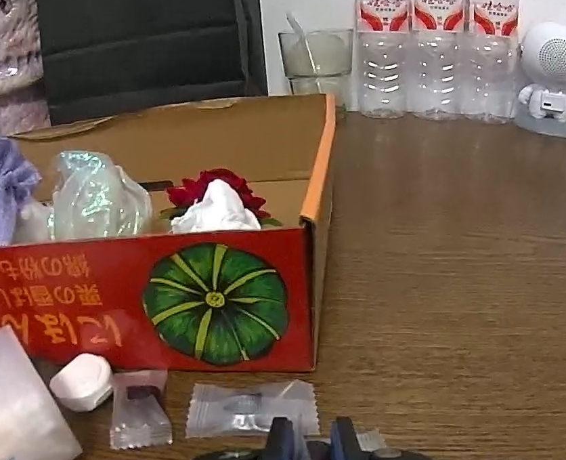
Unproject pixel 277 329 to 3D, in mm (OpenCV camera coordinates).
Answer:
(-2, 39, 197)

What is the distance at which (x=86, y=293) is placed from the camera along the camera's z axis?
19.9 centimetres

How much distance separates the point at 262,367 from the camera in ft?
0.685

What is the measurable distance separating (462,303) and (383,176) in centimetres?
18.2

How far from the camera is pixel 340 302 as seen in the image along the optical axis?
0.256 metres

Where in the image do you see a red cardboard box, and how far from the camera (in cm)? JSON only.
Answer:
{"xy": [38, 297], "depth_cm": 20.3}

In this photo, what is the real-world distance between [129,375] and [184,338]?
0.033 m

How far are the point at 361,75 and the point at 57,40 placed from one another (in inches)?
14.37

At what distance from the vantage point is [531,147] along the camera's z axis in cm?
47.6

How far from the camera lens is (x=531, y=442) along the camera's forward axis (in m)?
0.163

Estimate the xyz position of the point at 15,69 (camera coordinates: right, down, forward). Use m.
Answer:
(-0.344, -0.219, 0.565)

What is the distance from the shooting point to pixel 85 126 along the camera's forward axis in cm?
40.5

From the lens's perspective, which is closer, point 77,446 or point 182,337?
point 77,446

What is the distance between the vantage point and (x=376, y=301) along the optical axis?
253 mm

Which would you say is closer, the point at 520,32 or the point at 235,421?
the point at 235,421

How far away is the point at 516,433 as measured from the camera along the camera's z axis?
6.60 inches

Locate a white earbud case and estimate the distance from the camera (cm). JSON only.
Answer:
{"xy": [80, 382], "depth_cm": 19.9}

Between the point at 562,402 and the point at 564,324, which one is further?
the point at 564,324

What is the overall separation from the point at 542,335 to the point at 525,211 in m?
0.148
